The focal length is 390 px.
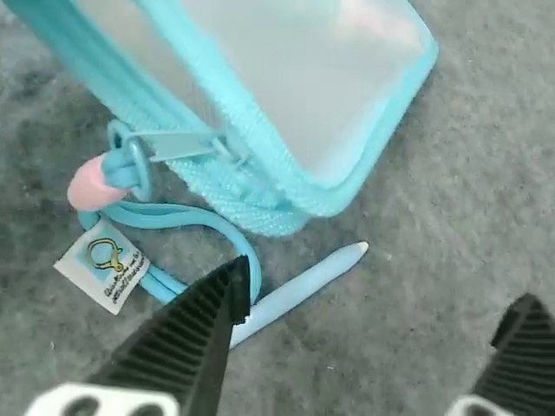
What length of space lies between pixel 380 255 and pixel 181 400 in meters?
0.150

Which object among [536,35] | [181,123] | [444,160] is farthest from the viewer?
[536,35]

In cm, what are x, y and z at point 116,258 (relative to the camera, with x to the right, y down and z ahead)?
(-7.0, 2.1, 16.2)

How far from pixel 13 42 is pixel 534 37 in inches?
13.32

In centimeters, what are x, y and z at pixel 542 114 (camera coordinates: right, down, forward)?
(17.9, -6.5, 27.3)

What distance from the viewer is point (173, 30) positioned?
0.094 metres

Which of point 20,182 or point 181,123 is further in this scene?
point 20,182

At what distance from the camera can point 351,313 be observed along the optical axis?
0.196 meters

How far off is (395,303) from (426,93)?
135 mm

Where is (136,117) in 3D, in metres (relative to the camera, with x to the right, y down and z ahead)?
(-0.043, -0.026, 0.112)

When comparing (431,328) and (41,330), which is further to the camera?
(431,328)

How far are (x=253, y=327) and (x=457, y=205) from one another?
0.457ft

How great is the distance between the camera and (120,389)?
7.6cm

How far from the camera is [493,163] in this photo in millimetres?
248

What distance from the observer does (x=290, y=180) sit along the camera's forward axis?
0.361 ft

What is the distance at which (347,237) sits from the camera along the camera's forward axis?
20.6cm

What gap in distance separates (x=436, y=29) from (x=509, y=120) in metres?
0.079

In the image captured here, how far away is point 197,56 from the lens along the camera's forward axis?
0.315ft

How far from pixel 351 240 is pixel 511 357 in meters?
0.121

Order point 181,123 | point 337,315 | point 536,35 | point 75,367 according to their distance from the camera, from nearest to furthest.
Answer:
point 181,123 → point 75,367 → point 337,315 → point 536,35

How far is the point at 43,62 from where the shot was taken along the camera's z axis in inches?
7.35

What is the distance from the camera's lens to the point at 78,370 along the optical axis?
15.8 cm

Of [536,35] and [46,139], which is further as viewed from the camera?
[536,35]
